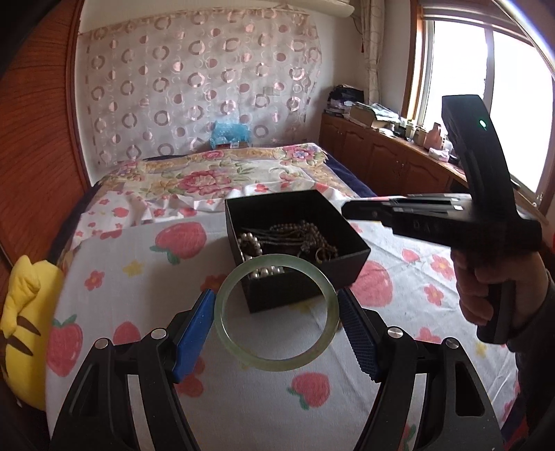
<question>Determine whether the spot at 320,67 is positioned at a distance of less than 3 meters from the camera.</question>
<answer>Yes.</answer>
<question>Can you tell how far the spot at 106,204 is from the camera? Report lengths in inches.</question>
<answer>I'd say 27.8 inches.</answer>
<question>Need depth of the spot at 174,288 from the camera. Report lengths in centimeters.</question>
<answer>Roughly 21.4 centimeters.</answer>
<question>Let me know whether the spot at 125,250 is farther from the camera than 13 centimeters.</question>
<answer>Yes.</answer>
